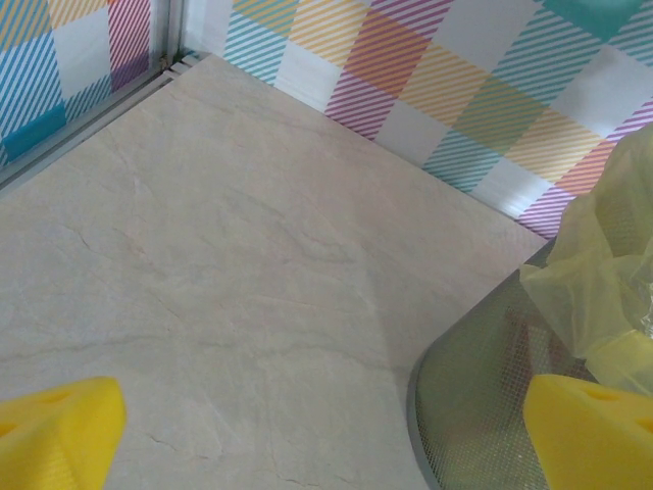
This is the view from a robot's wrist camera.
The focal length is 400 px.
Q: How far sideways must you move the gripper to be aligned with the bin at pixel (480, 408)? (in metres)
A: right by 0.118 metres
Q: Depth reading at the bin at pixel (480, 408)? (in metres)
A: 0.296 metres
